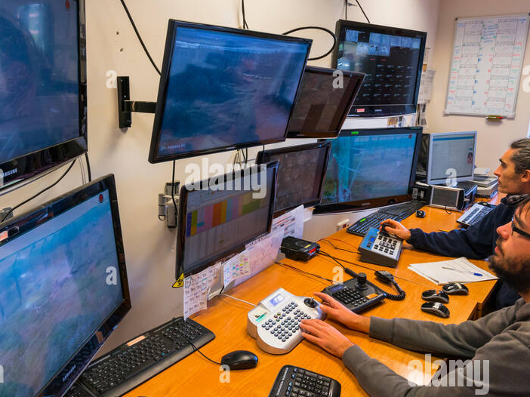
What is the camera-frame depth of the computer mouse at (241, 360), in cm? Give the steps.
Opposite edges: (220, 362), (258, 358)
Actual span parallel to the image plane ≈ 12.0 cm
Span in the image = √((258 − 220)² + (362 − 358)²) = 38 px
Focal length ≈ 440 px
Depth = focal length × actual span / span in the image = 440 × 12.0 / 38 = 138.9 cm
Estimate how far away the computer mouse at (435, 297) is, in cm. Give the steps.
Opposite edges: (421, 295), (449, 297)
Actual span parallel to the image plane ≈ 11.7 cm
Span in the image = √((449 − 421)² + (297 − 295)²) = 28 px
Depth = focal length × actual span / span in the image = 440 × 11.7 / 28 = 183.9 cm
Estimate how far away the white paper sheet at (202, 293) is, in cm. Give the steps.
Opposite edges: (222, 263), (184, 317)
Actual span parallel to the image plane ≈ 24.3 cm
Span in the image = √((222 − 184)² + (317 − 263)²) = 66 px
Depth = focal length × actual span / span in the image = 440 × 24.3 / 66 = 162.0 cm
